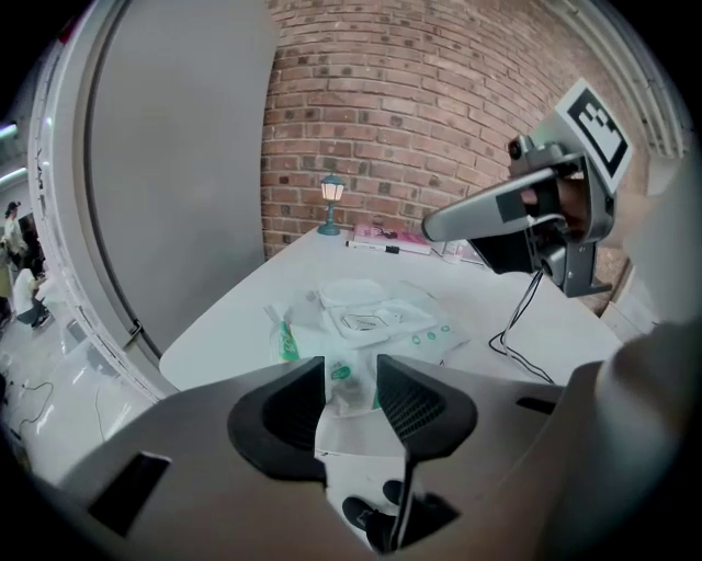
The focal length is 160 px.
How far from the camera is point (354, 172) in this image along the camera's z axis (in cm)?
51.2

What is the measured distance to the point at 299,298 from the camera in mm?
159

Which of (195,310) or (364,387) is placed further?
(195,310)

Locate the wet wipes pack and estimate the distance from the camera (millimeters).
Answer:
[411, 334], 136 millimeters

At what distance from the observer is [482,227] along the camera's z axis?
9.1 centimetres

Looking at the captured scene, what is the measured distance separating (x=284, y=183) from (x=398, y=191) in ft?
1.36

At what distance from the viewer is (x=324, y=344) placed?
0.12 metres

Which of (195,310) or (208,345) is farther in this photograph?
(195,310)

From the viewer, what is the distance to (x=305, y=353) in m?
0.12

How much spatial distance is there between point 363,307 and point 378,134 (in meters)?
0.58

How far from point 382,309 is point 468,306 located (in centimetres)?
20.2

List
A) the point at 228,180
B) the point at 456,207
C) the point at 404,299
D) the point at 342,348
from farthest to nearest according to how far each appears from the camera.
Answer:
the point at 228,180
the point at 404,299
the point at 342,348
the point at 456,207

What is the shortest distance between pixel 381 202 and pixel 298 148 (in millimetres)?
350

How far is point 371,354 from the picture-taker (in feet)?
0.40

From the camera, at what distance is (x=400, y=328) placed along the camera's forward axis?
0.14 meters

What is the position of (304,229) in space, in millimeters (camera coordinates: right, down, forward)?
(-177, -191, 623)

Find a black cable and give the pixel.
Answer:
(509, 329)

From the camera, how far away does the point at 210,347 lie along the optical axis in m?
0.13

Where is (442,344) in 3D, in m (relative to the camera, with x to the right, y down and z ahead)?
(0.085, 0.061, 0.134)
